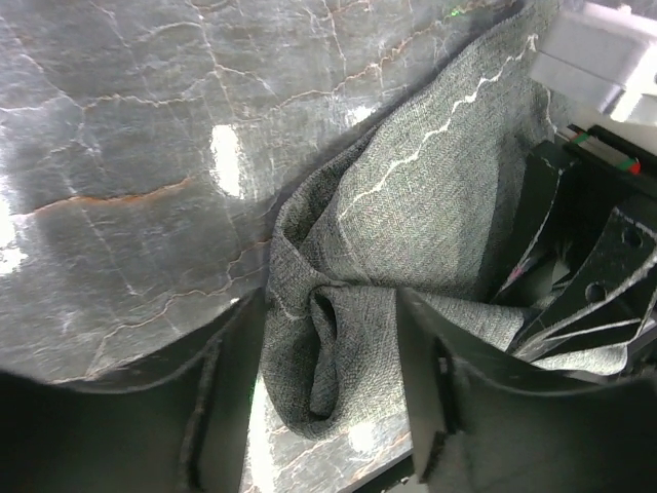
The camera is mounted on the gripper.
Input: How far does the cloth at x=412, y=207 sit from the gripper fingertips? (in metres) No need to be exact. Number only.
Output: 0.07
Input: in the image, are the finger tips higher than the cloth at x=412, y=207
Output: no
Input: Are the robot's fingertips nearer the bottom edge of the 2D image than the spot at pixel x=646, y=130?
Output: yes
